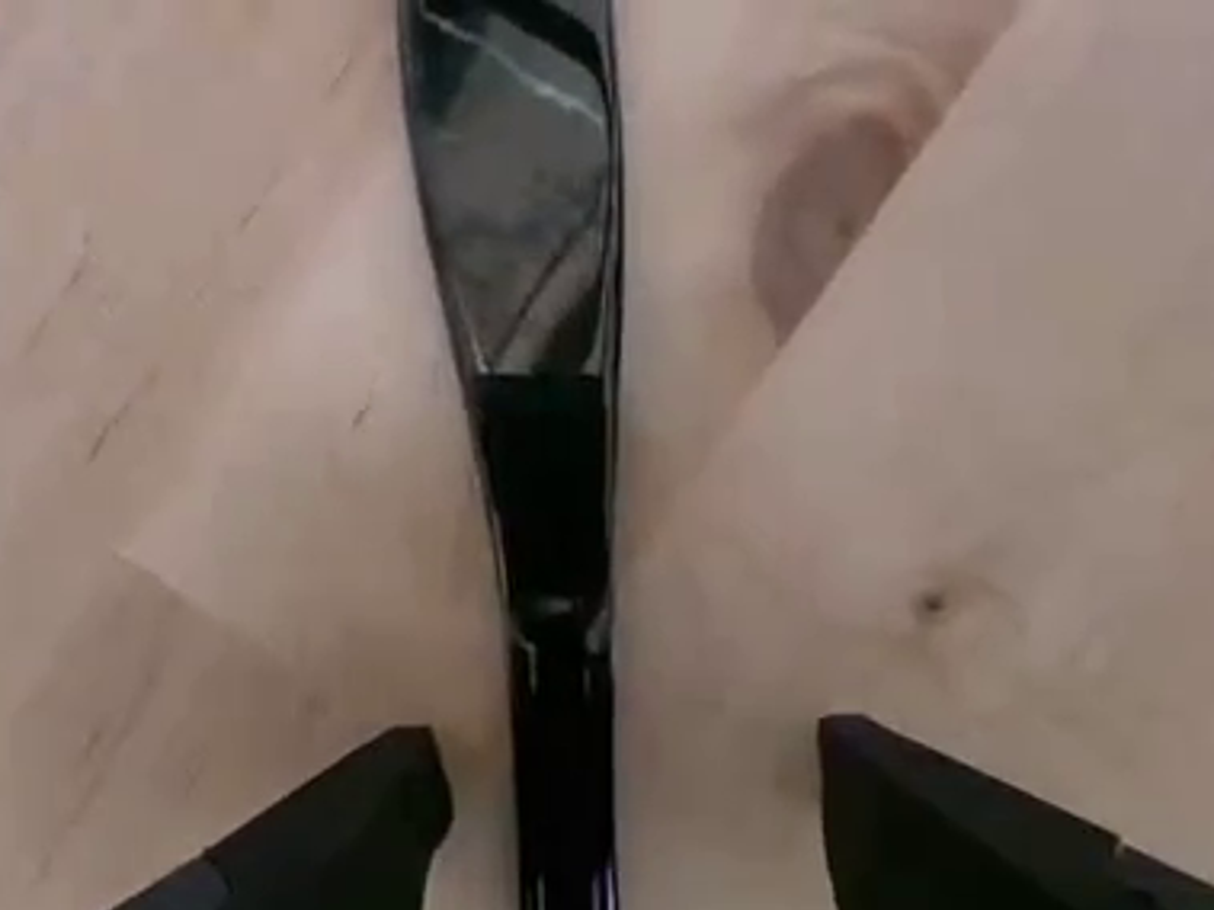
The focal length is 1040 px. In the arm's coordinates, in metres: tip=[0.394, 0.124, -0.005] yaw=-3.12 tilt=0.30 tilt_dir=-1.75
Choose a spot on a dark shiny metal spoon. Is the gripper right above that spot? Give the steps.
Dark shiny metal spoon: at (552, 674)
Spot straight below the gripper: (623, 767)
Offset right in the picture ≈ -0.008 m
Offset up in the picture ≈ 0.010 m
Picture right, in the arm's axes = (cos(yaw), sin(yaw)) = (cos(-3.12), sin(-3.12)) = (-1.000, -0.022)
Picture up, in the arm's axes = (-sin(yaw), cos(yaw)) = (0.022, -1.000)
Move = offset right * picture right + offset up * picture up = -0.008 * (-1.000, -0.022) + 0.010 * (0.022, -1.000) = (0.008, -0.010) m
New position = tip + move = (0.394, 0.124) + (0.008, -0.010) = (0.402, 0.114) m
Distance to move = sqrt(0.008^2 + (-0.010)^2) = 0.013 m
Lined up (within 0.02 m)? 0.013 < 0.02, so yes
